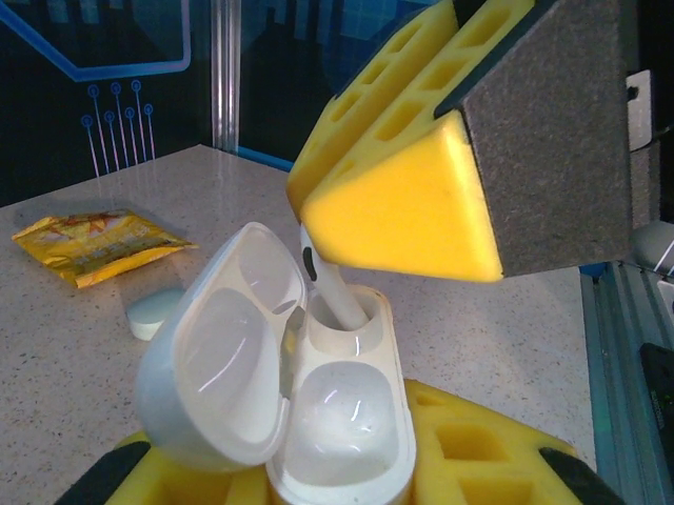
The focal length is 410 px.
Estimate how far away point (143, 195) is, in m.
0.60
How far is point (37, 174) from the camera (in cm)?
54.8
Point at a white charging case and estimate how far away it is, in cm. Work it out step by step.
Position in the image: (235, 395)
Edges: (170, 314), (415, 456)
Span in pixels = √((415 - 170)² + (456 - 314)²) = 283 px
Actual span ≈ 3.9 cm
Distance from the camera = focal length × actual span / span in pixels = 410 × 3.9 / 283 = 5.7 cm
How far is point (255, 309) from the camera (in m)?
0.07
